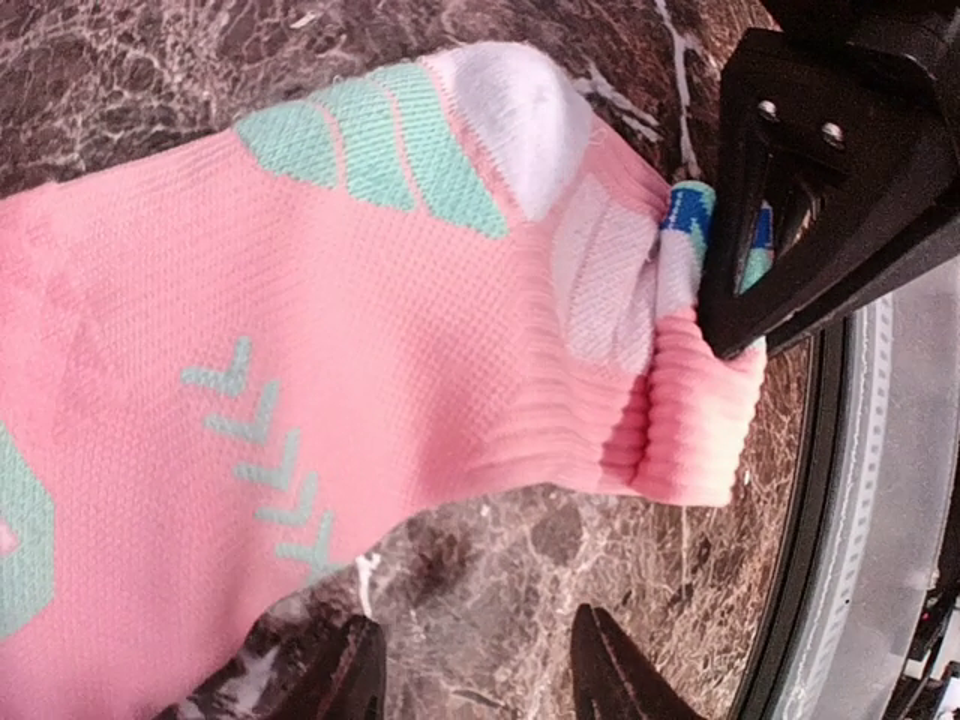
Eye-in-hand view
range to the sock seen at (392, 299) from gripper tips = 6.7 cm
